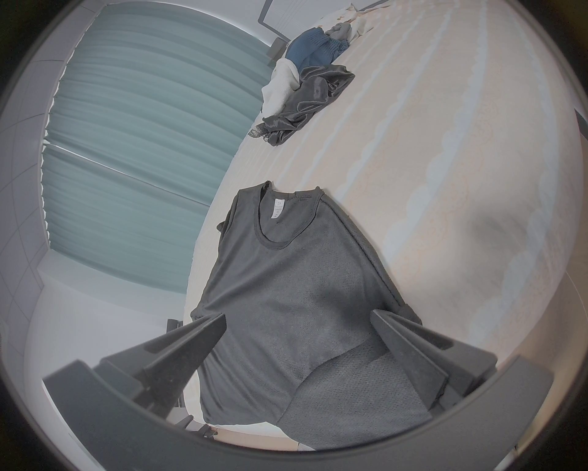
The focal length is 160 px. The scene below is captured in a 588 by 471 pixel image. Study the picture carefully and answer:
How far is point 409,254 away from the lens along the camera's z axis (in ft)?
0.29

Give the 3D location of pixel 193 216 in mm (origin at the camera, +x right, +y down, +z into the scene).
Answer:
(-1137, -221, 1620)

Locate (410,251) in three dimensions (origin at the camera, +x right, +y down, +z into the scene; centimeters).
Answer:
(7.6, 1.0, 8.9)

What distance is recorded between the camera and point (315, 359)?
0.11 metres

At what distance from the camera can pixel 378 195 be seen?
12.1 cm

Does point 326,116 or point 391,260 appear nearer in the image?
point 391,260

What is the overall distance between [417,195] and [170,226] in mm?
2141

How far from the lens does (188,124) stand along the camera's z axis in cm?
110.9

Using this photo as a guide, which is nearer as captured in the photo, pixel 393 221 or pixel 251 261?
pixel 393 221

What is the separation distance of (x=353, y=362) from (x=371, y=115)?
0.789 feet

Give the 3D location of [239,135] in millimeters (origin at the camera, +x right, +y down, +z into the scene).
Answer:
(-523, -956, 1330)

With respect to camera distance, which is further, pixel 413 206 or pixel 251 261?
pixel 251 261

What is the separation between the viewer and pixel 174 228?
1.61 meters

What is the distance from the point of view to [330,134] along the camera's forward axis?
202 mm

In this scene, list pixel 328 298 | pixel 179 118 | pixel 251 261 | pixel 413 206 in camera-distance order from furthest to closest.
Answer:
pixel 179 118, pixel 251 261, pixel 328 298, pixel 413 206

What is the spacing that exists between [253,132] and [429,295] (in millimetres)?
445

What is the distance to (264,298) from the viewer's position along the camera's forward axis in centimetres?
19.9

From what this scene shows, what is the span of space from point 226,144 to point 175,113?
0.58 m

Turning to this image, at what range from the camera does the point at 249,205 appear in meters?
0.34

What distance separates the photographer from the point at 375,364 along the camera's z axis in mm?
74

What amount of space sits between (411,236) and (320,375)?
0.12m

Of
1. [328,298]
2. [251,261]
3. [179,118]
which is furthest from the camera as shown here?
[179,118]

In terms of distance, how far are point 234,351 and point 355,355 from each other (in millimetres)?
227
